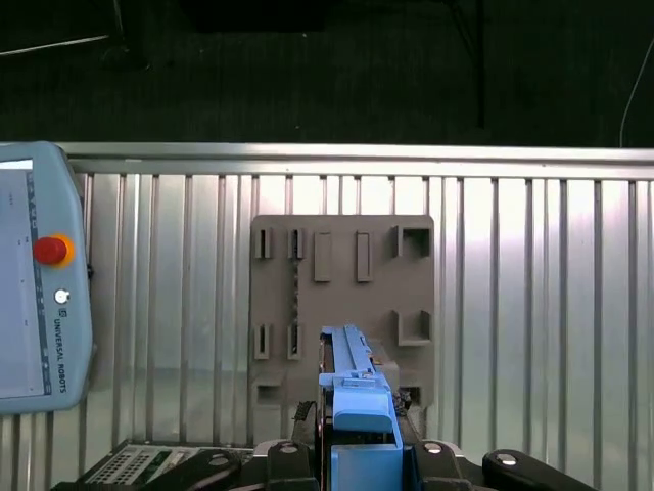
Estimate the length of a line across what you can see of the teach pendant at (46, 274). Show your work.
Actual size ≈ 29.0 cm
Opposite edges: (46, 142), (46, 410)
Apparent size = 410 − 142 = 268 px
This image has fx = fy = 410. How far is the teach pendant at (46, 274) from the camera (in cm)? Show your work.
Depth = focal length × actual size / apparent size = 410 × 29.0 / 268 = 44.4 cm
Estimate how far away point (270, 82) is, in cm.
131.8
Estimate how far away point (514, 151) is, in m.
0.466
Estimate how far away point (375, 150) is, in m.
0.470
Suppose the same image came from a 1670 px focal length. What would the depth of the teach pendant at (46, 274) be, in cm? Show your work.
Depth = focal length × actual size / apparent size = 1670 × 29.0 / 268 = 180.7 cm
